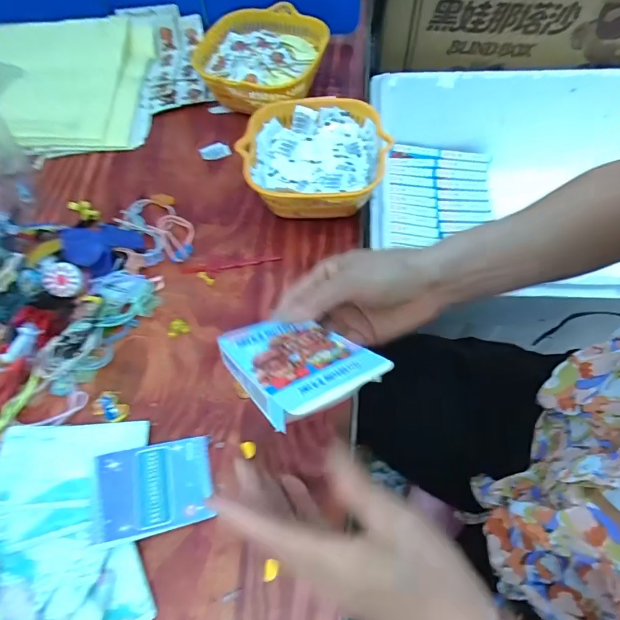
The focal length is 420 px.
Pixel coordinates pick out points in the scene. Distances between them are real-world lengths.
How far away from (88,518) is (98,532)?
0.042 ft

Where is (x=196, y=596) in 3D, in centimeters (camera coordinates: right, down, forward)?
(-8.0, 20.2, 29.4)

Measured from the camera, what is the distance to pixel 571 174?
77.1cm

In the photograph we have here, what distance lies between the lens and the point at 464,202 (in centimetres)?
72.9

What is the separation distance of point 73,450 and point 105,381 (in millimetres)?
62

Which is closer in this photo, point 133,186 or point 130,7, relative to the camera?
point 133,186

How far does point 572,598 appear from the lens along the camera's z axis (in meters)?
0.28

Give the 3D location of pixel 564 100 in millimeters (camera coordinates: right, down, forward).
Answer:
(418, -344, 684)

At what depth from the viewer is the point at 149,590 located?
0.968 ft

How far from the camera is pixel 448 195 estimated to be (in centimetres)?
73.5

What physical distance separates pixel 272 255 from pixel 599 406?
298 mm

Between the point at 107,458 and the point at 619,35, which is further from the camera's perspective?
the point at 619,35

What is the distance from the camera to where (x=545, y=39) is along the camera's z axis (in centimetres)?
65.3

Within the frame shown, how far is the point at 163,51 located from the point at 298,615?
673 millimetres

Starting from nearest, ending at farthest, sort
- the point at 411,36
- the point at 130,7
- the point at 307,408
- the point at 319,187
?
the point at 307,408, the point at 319,187, the point at 130,7, the point at 411,36

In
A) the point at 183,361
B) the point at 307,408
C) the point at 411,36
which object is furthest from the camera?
the point at 411,36

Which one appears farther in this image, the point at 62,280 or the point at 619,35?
the point at 619,35

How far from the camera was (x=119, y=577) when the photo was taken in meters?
0.29

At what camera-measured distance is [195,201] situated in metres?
0.47

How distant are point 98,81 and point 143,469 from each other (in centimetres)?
48.4

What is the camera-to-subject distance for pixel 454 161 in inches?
30.26

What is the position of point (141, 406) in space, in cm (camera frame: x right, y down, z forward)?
(-14.5, 8.2, 35.8)

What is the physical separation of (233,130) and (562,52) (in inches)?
21.87
